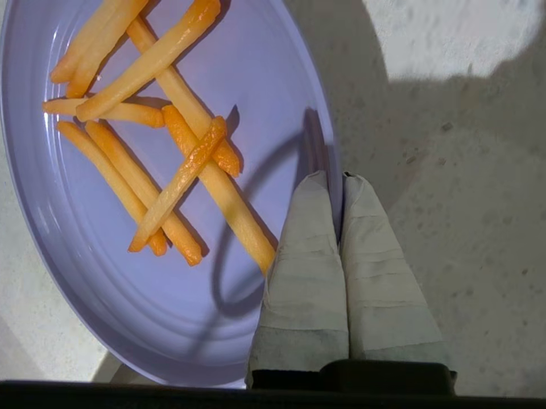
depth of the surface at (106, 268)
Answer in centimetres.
Roughly 24.6 centimetres from the viewpoint.
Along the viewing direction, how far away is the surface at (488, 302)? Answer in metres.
Roughly 0.150 metres.
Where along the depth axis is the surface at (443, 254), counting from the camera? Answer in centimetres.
I'd say 15.5 centimetres.
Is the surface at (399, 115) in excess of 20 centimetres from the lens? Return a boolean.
false
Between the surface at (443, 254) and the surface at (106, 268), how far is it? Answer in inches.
Roughly 8.1 inches.
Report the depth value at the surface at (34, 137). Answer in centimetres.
I'd say 23.9 centimetres.
